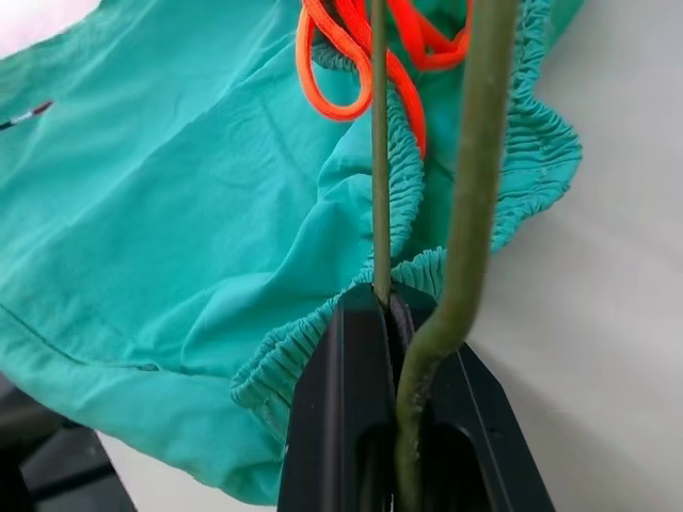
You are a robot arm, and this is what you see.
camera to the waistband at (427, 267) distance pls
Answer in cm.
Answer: 9.9 cm
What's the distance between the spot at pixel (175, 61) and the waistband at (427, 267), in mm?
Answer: 188 mm
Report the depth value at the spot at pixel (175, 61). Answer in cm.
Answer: 21.5 cm
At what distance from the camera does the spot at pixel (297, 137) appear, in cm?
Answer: 17.1 cm
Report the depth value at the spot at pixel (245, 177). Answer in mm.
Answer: 170 mm
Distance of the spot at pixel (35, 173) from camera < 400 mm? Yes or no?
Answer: yes
